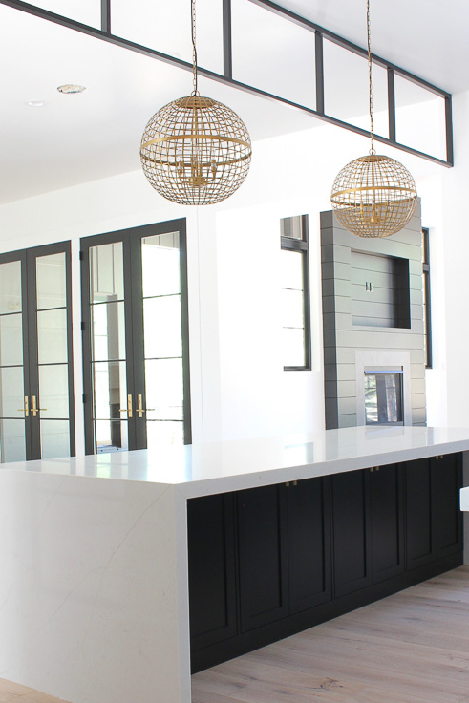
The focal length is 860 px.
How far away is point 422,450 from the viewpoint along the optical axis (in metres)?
3.69

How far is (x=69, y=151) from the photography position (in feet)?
23.3

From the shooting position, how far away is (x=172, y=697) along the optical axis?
2603 mm

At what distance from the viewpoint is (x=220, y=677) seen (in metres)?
3.12

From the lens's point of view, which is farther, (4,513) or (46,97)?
(46,97)

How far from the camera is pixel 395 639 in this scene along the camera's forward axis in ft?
11.5

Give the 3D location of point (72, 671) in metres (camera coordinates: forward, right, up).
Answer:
(2.94, -0.56, -1.10)

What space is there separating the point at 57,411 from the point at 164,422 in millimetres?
1537

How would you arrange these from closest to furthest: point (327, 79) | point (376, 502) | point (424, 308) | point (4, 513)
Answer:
point (4, 513)
point (376, 502)
point (327, 79)
point (424, 308)

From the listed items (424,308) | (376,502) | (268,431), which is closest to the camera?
(376,502)

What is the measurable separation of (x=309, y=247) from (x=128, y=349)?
2.12 metres

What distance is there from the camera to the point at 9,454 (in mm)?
9243

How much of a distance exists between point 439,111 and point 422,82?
1.31 feet

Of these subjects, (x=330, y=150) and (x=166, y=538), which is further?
(x=330, y=150)

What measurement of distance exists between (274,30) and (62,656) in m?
3.47

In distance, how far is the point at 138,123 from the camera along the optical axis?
6368mm

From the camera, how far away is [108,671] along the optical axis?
2.80 m

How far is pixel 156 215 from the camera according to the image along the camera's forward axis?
301 inches

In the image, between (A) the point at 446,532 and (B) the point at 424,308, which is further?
(B) the point at 424,308

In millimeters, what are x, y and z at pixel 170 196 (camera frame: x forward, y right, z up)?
(3592, -260, 633)

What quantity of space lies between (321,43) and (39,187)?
13.9 ft

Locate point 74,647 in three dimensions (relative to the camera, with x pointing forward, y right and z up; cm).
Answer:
(292, -55, -101)

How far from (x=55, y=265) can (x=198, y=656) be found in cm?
600
